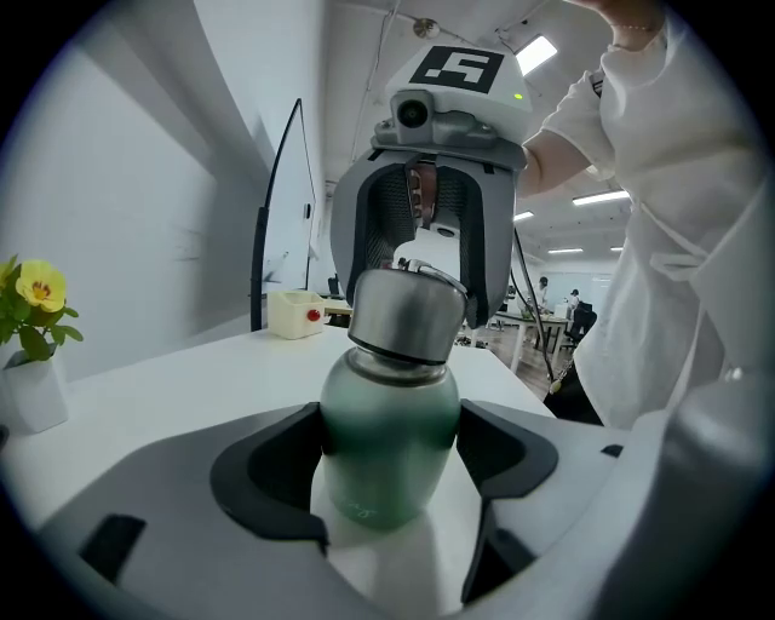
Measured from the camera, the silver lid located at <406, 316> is 7.0 cm away.
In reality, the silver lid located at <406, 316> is 4.8 cm wide.
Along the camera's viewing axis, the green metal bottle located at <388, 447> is 7.1 cm out.
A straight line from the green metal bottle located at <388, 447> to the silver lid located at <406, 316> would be 6.0 cm long.
